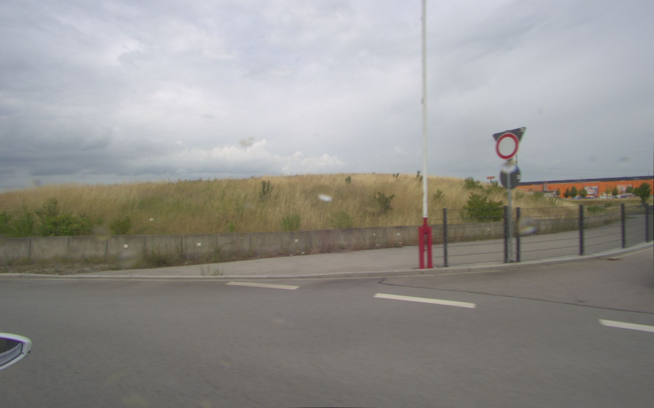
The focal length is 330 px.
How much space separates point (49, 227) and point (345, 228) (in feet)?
31.1

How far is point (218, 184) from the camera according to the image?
20556 mm

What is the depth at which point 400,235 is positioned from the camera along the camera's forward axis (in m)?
12.6

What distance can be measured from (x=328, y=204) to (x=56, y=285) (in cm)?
1246

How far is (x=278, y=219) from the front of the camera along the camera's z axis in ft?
47.1

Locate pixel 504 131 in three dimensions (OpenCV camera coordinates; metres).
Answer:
(4.33, -1.85, 8.16)

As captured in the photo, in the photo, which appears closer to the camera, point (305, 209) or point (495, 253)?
point (495, 253)

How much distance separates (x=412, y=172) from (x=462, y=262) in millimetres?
34770

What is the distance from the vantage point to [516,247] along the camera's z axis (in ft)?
37.4

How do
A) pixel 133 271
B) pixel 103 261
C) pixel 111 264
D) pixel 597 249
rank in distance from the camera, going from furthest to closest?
pixel 597 249
pixel 103 261
pixel 111 264
pixel 133 271

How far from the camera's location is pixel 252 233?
1070cm

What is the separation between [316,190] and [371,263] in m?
13.3

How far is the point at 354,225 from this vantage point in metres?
13.6

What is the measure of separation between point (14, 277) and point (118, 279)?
277 centimetres

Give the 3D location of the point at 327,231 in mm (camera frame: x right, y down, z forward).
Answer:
(-9, 713, 11530)

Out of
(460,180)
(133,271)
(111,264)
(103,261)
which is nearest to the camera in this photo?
(133,271)

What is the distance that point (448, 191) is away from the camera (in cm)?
2729

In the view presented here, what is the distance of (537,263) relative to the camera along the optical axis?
308 inches

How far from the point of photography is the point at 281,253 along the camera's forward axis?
10.7 metres

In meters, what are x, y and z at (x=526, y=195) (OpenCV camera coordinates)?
(20.69, -1.46, 34.80)

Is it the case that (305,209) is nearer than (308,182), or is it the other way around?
(305,209)

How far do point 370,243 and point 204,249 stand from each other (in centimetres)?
549

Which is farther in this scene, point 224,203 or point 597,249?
point 224,203
